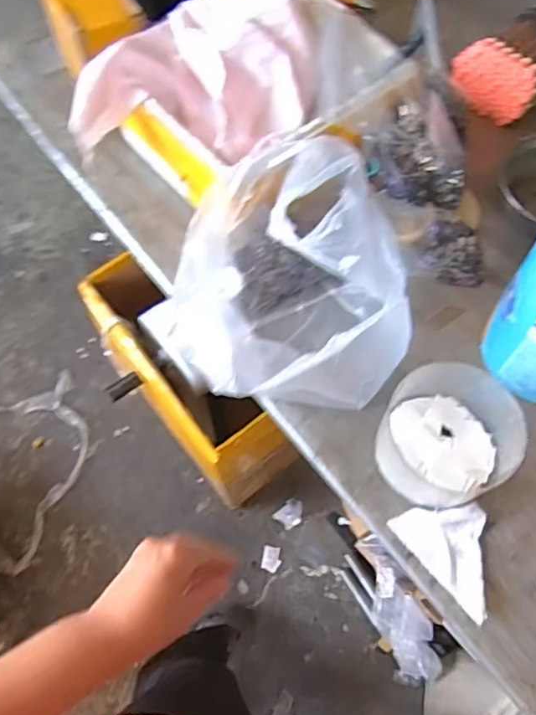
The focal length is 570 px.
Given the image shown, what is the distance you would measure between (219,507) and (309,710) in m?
0.442

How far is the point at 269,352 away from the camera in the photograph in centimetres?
58.5

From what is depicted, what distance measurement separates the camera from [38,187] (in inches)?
69.52

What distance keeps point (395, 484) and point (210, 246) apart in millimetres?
292

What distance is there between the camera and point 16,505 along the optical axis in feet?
4.297

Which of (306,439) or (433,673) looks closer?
(306,439)

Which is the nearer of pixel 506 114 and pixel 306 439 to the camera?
pixel 306 439

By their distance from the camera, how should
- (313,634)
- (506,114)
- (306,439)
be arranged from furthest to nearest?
(313,634) → (506,114) → (306,439)

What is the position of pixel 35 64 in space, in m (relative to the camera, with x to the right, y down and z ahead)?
(-0.313, -0.394, 0.767)

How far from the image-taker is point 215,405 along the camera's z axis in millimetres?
1255

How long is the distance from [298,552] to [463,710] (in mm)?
424

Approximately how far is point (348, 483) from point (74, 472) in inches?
38.87

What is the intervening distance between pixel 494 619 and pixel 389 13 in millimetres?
817

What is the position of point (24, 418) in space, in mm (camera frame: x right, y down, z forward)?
(-598, 149, 1393)

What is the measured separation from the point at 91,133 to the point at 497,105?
1.645 feet

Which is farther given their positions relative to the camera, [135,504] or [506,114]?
[135,504]

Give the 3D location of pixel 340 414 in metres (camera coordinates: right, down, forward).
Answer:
(0.071, 0.056, 0.556)

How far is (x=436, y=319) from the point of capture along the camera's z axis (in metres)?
0.611

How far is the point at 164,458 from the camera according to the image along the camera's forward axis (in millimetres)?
1347

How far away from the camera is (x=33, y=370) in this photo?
1.464m

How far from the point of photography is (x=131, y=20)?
0.672 meters

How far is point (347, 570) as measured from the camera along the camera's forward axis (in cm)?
123.7

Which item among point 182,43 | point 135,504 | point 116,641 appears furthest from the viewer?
point 135,504
